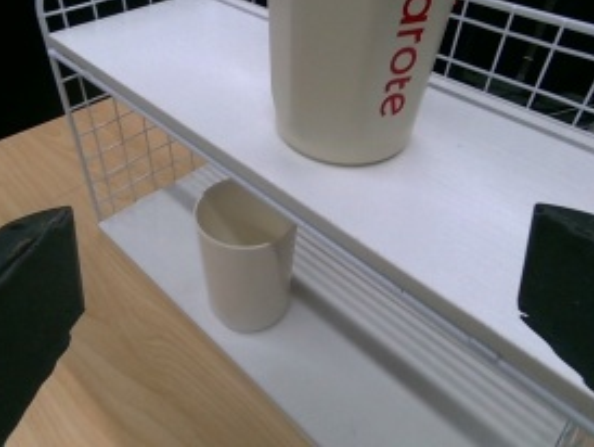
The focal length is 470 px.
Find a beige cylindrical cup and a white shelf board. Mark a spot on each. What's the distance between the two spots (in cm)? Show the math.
Beige cylindrical cup: at (246, 235), depth ≈ 37.3 cm
White shelf board: at (428, 211), depth ≈ 19.9 cm
Offset in the image plane ≈ 8.6 cm
Depth offset = 37.3 − 19.9 = 17.4 cm
Total distance = √(offset in the image plane² + depth offset²) = √(8.6² + 17.4²) = 19.4 cm
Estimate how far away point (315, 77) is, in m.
0.20
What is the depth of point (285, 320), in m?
0.37
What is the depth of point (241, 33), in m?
0.34
